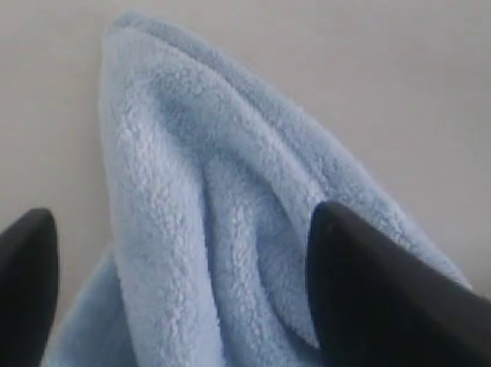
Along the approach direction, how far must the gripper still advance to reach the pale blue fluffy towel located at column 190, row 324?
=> 6.4 centimeters more.
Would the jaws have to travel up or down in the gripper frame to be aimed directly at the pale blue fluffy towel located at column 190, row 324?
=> Go down.
